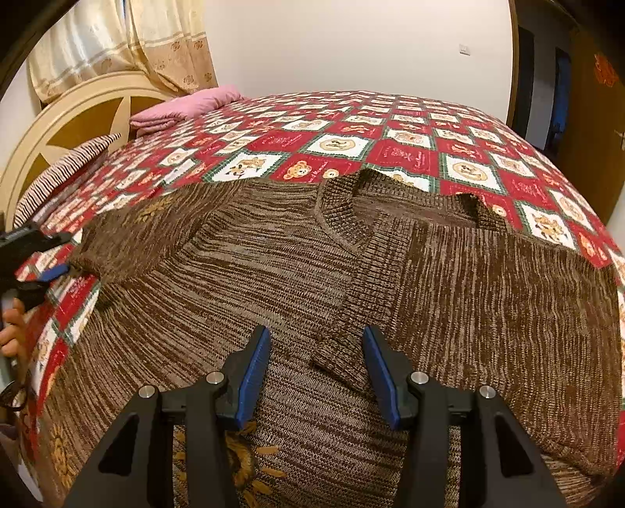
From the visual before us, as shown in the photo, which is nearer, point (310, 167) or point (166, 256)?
point (166, 256)

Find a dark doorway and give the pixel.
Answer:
(562, 88)

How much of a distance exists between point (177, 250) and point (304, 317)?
0.13m

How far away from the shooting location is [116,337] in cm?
12.5

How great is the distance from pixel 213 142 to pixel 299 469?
22.22 inches

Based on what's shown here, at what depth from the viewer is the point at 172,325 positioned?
0.13m

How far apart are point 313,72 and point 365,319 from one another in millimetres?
2108

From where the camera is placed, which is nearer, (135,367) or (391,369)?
(391,369)

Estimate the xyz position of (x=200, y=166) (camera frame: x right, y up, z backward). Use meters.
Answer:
(-0.190, 0.170, -0.340)

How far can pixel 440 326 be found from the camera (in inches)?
4.57

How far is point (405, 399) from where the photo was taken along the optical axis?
0.07m

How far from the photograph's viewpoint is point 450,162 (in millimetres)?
273

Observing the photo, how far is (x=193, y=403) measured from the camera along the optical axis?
0.06 metres

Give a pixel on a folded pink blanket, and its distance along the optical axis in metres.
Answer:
(183,108), 0.867 metres

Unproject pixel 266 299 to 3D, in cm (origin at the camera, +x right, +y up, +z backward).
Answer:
(-3.0, -1.8, -14.2)

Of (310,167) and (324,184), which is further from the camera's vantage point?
(310,167)

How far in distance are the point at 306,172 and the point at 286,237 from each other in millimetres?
125

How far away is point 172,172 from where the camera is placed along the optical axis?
352mm

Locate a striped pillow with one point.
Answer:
[67, 176]

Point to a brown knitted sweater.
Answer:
(254, 273)

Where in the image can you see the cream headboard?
[78,117]

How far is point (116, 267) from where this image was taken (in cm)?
17.7
